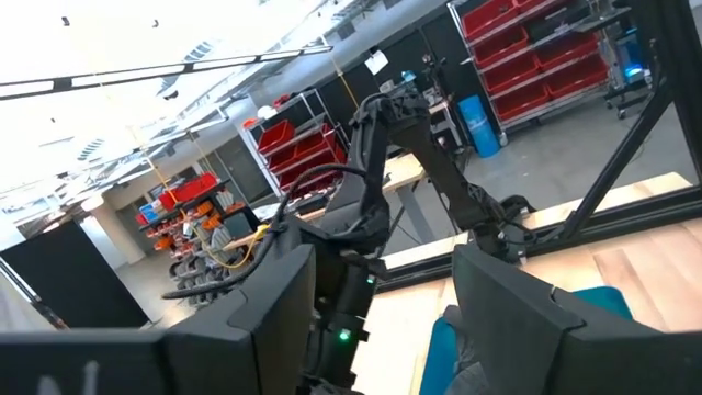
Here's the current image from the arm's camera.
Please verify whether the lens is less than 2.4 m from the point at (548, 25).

no

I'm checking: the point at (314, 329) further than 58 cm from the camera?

no

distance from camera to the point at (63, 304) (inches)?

about 142.1 in

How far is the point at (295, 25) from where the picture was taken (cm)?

about 512.4 cm

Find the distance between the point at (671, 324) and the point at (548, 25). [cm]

about 463.1 cm

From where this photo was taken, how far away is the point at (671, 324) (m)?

about 0.454 m

